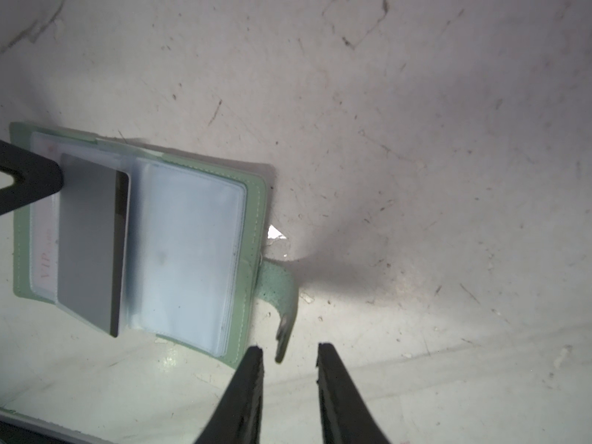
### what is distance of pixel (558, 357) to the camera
Approx. 11.8cm

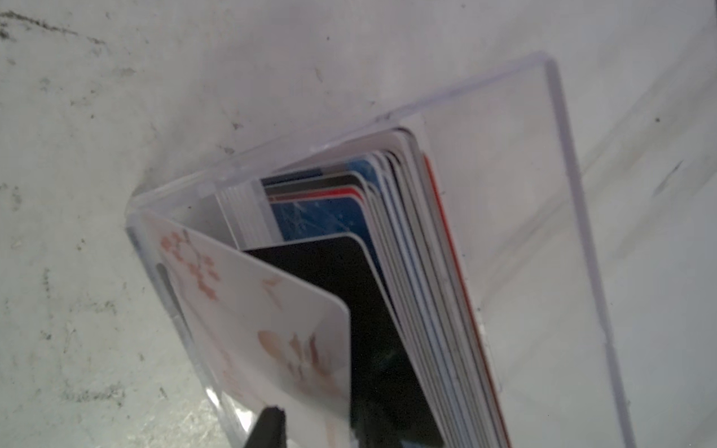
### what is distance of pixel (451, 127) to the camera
Approx. 14.7cm

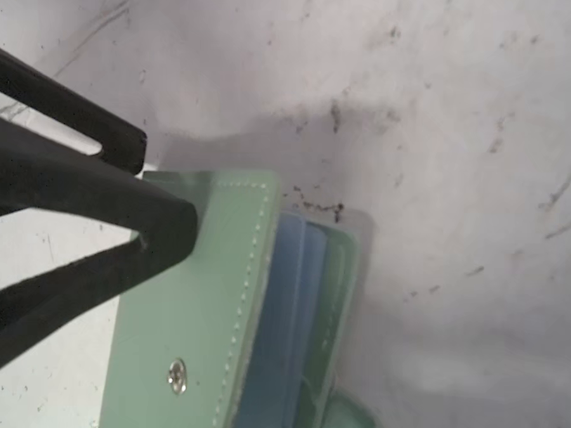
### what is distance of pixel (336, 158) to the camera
Approx. 12.1cm

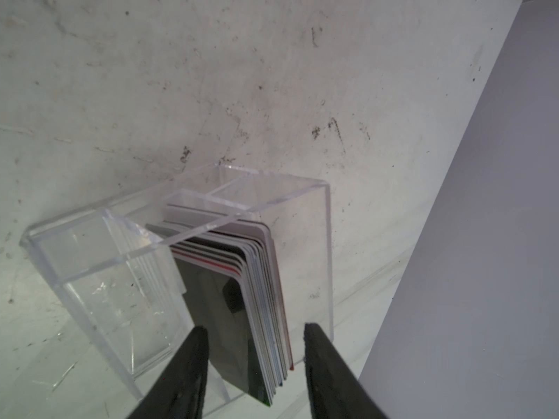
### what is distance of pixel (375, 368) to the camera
Approx. 45.1cm

